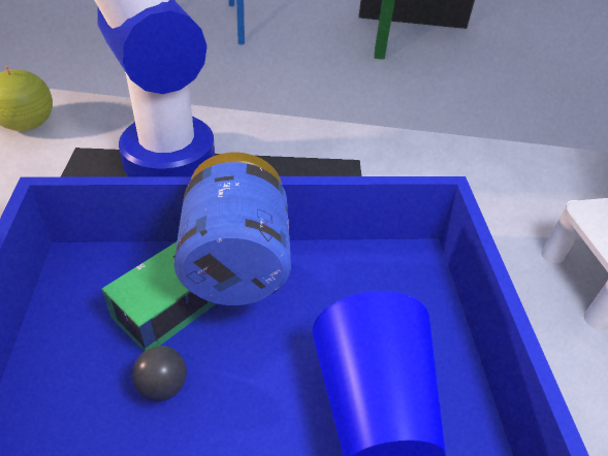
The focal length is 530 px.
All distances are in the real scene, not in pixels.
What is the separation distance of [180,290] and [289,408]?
125 mm

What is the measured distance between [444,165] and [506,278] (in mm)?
248

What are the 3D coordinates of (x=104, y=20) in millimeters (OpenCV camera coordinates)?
(-184, -192, 490)

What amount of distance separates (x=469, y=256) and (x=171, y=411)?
274mm

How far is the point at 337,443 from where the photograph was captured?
387mm

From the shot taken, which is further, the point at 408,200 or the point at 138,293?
the point at 408,200

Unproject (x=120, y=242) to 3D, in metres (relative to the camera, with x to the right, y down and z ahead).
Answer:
(-0.177, 0.014, 0.513)

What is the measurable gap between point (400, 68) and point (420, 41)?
0.27 meters

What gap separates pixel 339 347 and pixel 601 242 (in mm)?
259

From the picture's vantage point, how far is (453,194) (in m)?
0.50

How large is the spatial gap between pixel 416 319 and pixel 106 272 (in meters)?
0.28

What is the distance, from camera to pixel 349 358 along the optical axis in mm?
353

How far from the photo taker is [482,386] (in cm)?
42.6

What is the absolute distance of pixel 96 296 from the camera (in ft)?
1.53

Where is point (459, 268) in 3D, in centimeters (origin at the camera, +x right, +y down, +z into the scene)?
(14.1, 3.7, 48.6)

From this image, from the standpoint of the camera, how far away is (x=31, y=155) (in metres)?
0.60

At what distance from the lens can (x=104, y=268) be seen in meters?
0.49

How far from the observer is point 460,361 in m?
0.44

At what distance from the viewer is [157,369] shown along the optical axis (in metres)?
0.38
